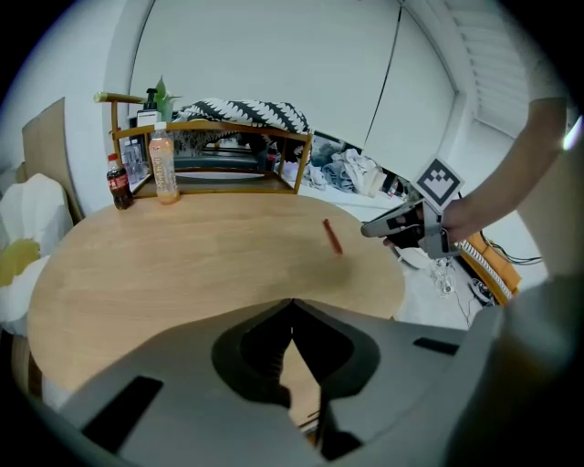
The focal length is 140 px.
Quick one: depth of pixel (384, 256)?
Answer: 14.0 inches
Compare the depth of pixel (383, 265) and pixel (351, 167); which is closer to the camera?
Answer: pixel (383, 265)
What's the camera's distance to pixel (235, 197)?
Answer: 17.0 inches
Distance to pixel (224, 123) exceeds distance to pixel (337, 313) by how much?
Answer: 8.8 inches
how about pixel (165, 191), is it farther than 24 inches from the camera
True or false?
Answer: false
